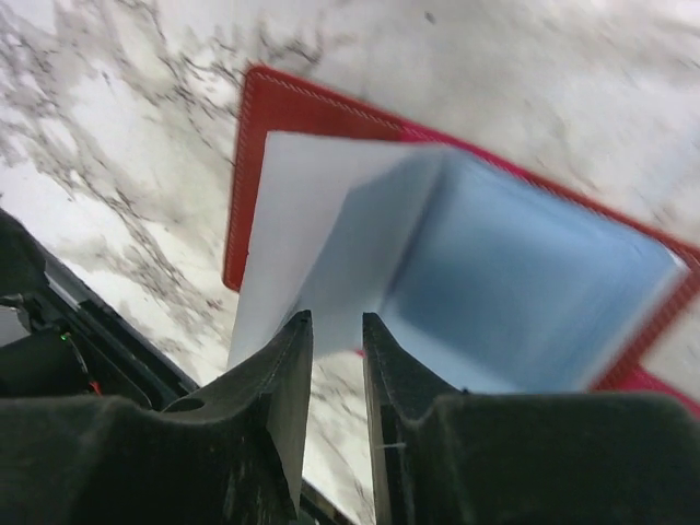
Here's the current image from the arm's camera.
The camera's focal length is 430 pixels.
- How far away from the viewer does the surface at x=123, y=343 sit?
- 32.8 cm.
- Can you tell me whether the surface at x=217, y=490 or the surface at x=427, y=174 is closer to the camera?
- The surface at x=217, y=490.
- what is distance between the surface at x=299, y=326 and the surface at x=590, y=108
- 10.5 cm.
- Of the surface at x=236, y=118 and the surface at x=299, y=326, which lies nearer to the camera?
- The surface at x=299, y=326.
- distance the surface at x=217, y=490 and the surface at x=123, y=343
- 31.4 cm.
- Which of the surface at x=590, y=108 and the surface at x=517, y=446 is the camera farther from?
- The surface at x=590, y=108.
